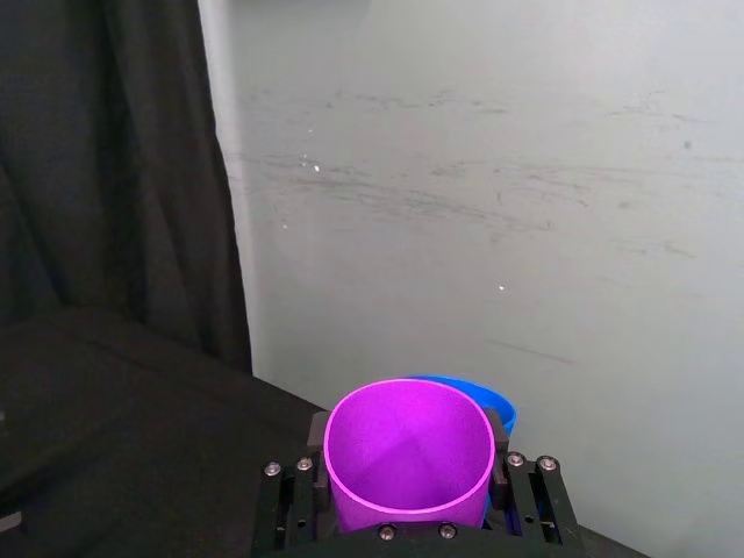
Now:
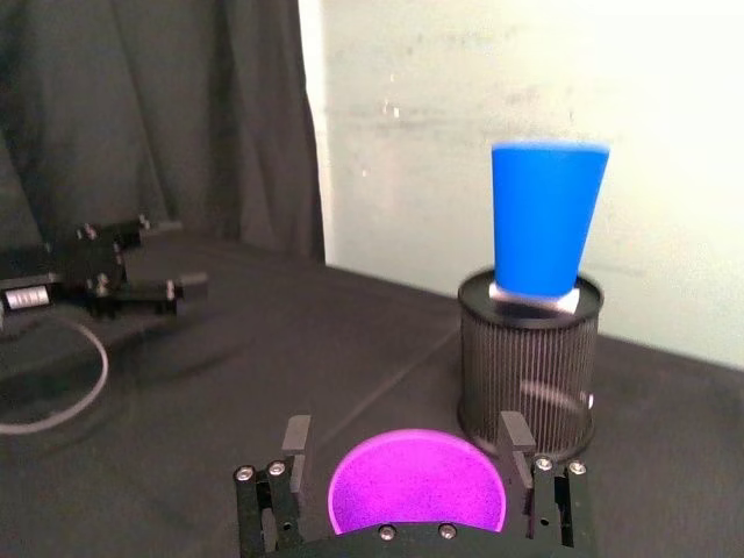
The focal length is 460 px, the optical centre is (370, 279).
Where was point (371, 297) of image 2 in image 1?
[272, 429]
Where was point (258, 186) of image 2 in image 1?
[165, 243]
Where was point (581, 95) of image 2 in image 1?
[510, 177]
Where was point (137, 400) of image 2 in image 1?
out of view
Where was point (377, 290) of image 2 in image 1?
[280, 415]
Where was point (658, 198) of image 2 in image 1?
[587, 290]
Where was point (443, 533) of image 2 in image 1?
on the gripper
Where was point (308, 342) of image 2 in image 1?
[186, 521]
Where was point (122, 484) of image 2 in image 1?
out of view
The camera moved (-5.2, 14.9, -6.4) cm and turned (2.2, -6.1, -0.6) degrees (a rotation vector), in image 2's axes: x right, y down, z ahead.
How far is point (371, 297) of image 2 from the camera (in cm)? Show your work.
In image 1: (272, 429)
Lens distortion: small
Corrected for the turn = (272, 429) rotated by (-2.2, 6.1, 0.6) degrees = (320, 445)
Disparity in y = 445 - 297 = 148 px
Pixels from centre = 445 - 279 = 166 px
Depth = (focal length * move down - pixels from centre * move ahead) / disparity = (460 * 14.9 - 166 * (-6.4)) / 148 = (6854 - (-1062.4)) / 148 = 7916.4 / 148 = 53.5 cm
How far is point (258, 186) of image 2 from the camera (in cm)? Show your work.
In image 1: (165, 243)
Lens distortion: small
Corrected for the turn = (165, 243) rotated by (-2.2, 6.1, 0.6) degrees = (222, 260)
Disparity in y = 260 - 186 = 74 px
Pixels from centre = 260 - 279 = -19 px
Depth = (focal length * move down - pixels from centre * move ahead) / disparity = (460 * 14.9 - (-19) * (-6.4)) / 74 = (6854 - 121.6) / 74 = 6732.4 / 74 = 91.0 cm
